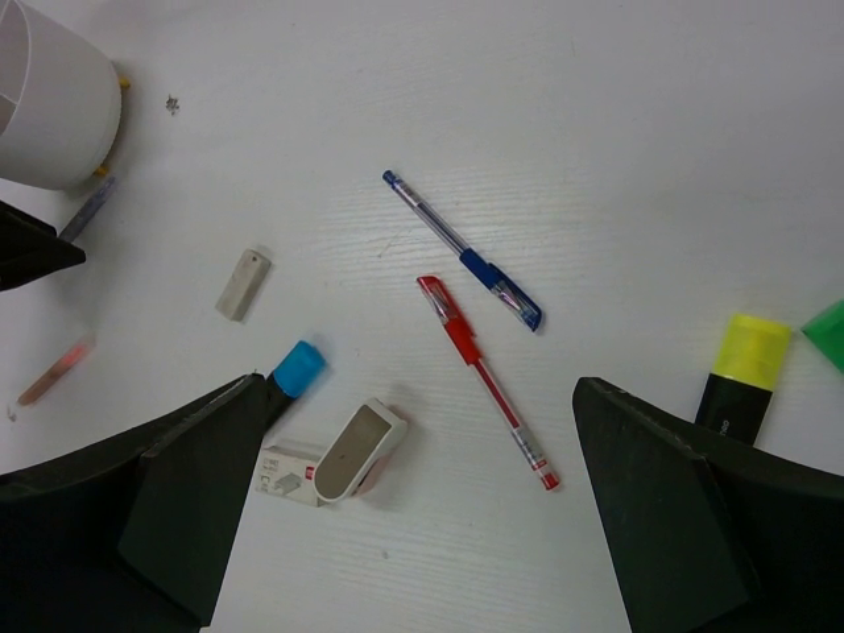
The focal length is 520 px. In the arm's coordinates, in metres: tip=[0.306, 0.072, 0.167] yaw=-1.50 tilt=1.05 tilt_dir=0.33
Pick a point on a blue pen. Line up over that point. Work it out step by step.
Blue pen: pixel (462, 251)
Spot straight below the gripper: (543, 384)
Gap right in the image ~ -0.046 m
Gap up in the image ~ 0.083 m
Image right, in the arm's axes = (cos(yaw), sin(yaw)) = (cos(-1.50), sin(-1.50)) = (0.071, -0.997)
Image up, in the arm's axes = (-sin(yaw), cos(yaw)) = (0.997, 0.071)
Move = gap right * image right + gap up * image up = -0.046 * (0.071, -0.997) + 0.083 * (0.997, 0.071) = (0.079, 0.052) m
New position = tip + move = (0.306, 0.072) + (0.079, 0.052) = (0.385, 0.124) m
Length of the move = sqrt(0.079**2 + 0.052**2) = 0.095 m
Lined up before the move (within 0.02 m)? 0.095 >= 0.02, so no
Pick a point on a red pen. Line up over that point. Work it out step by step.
Red pen: pixel (485, 380)
Spot straight below the gripper: (543, 384)
Gap right in the image ~ -0.033 m
Gap up in the image ~ 0.003 m
Image right, in the arm's axes = (cos(yaw), sin(yaw)) = (cos(-1.50), sin(-1.50)) = (0.071, -0.997)
Image up, in the arm's axes = (-sin(yaw), cos(yaw)) = (0.997, 0.071)
Move = gap right * image right + gap up * image up = -0.033 * (0.071, -0.997) + 0.003 * (0.997, 0.071) = (0.001, 0.033) m
New position = tip + move = (0.306, 0.072) + (0.001, 0.033) = (0.307, 0.105) m
Length of the move = sqrt(0.001**2 + 0.033**2) = 0.033 m
Lined up before the move (within 0.02 m)? 0.033 >= 0.02, so no
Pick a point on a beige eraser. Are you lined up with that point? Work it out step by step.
Beige eraser: pixel (243, 284)
Spot straight below the gripper: (543, 384)
Gap right in the image ~ -0.219 m
Gap up in the image ~ 0.077 m
Image right, in the arm's axes = (cos(yaw), sin(yaw)) = (cos(-1.50), sin(-1.50)) = (0.071, -0.997)
Image up, in the arm's axes = (-sin(yaw), cos(yaw)) = (0.997, 0.071)
Move = gap right * image right + gap up * image up = -0.219 * (0.071, -0.997) + 0.077 * (0.997, 0.071) = (0.061, 0.224) m
New position = tip + move = (0.306, 0.072) + (0.061, 0.224) = (0.367, 0.296) m
Length of the move = sqrt(0.061**2 + 0.224**2) = 0.232 m
Lined up (within 0.02 m)? 0.232 >= 0.02, so no
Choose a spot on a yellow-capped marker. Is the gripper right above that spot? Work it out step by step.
Yellow-capped marker: pixel (741, 372)
Spot straight below the gripper: (543, 384)
Gap right in the image ~ 0.098 m
Gap up in the image ~ 0.005 m
Image right, in the arm's axes = (cos(yaw), sin(yaw)) = (cos(-1.50), sin(-1.50)) = (0.071, -0.997)
Image up, in the arm's axes = (-sin(yaw), cos(yaw)) = (0.997, 0.071)
Move = gap right * image right + gap up * image up = 0.098 * (0.071, -0.997) + 0.005 * (0.997, 0.071) = (0.012, -0.097) m
New position = tip + move = (0.306, 0.072) + (0.012, -0.097) = (0.318, -0.025) m
Length of the move = sqrt(0.012**2 + (-0.097)**2) = 0.098 m
Lined up (within 0.02 m)? 0.098 >= 0.02, so no
